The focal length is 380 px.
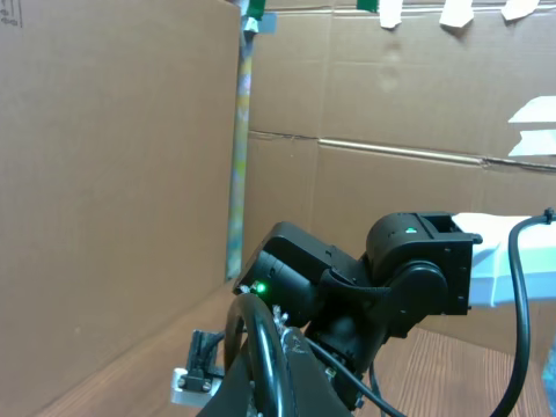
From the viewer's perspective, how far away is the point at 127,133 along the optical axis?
70.3 centimetres

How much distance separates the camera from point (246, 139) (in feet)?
3.487

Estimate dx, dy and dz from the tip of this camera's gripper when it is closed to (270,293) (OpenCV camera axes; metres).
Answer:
(-0.006, 0.031, 0.191)

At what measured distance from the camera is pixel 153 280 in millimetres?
838

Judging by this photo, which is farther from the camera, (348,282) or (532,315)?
(532,315)

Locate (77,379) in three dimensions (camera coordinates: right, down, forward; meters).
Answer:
(-0.373, 0.318, 0.698)

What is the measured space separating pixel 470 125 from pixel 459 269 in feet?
2.159

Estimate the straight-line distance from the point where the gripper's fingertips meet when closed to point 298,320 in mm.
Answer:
203

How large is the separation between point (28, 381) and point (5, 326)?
4.52 inches

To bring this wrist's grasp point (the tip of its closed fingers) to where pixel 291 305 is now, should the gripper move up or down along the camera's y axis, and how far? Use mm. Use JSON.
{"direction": "down", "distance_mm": 40}

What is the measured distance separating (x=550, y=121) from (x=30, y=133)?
92.8cm

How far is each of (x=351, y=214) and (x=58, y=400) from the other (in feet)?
2.394

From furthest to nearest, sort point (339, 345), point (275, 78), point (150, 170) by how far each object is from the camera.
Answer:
point (275, 78) > point (150, 170) > point (339, 345)

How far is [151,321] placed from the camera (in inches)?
33.51

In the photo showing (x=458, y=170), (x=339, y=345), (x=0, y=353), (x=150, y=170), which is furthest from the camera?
(x=458, y=170)

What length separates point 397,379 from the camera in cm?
76.9

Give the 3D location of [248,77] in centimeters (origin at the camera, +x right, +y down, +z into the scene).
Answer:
(-8.0, -35.6, 102.0)

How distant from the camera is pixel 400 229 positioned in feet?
0.934

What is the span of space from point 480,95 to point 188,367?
31.32 inches

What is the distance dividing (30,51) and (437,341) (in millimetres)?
991

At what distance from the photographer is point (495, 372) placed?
808 millimetres

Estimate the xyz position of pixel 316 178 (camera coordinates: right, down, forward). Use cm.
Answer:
(10.2, -7.8, 99.4)

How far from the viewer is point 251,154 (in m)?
1.068

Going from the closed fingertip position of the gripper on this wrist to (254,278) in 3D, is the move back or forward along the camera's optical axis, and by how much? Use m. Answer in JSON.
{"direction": "forward", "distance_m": 0.191}

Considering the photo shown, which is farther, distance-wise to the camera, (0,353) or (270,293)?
(0,353)

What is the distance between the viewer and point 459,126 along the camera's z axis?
0.816 meters

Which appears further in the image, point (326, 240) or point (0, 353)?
point (326, 240)
